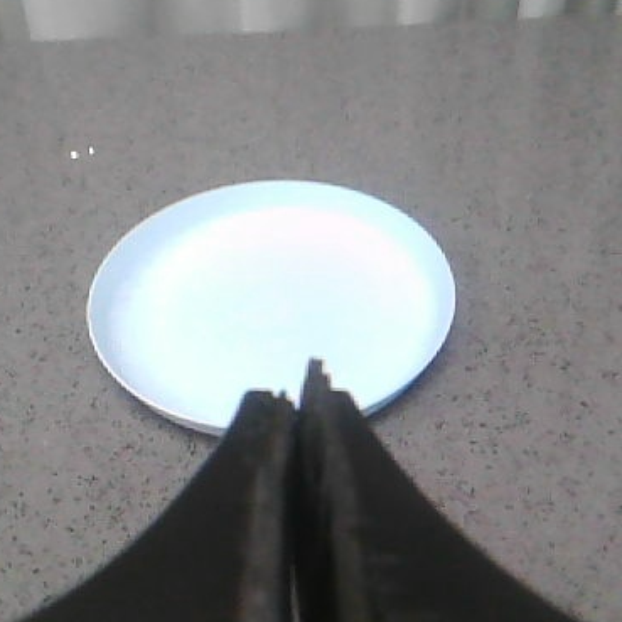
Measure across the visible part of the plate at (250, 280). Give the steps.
Physical size ≈ 18.4 cm
Edge pixels: (90, 326), (453, 278)
Apparent size = √((453 − 90)² + (326 − 278)²) = 366 px
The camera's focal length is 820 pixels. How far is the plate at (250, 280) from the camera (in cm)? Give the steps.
Depth = focal length × physical size ÷ apparent size = 820 × 18.4 ÷ 366 = 41.2 cm
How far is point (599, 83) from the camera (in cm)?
60.6
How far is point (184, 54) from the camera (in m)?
0.677
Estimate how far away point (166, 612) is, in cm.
6.3
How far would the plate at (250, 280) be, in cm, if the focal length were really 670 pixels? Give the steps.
Depth = focal length × physical size ÷ apparent size = 670 × 18.4 ÷ 366 = 33.7 cm
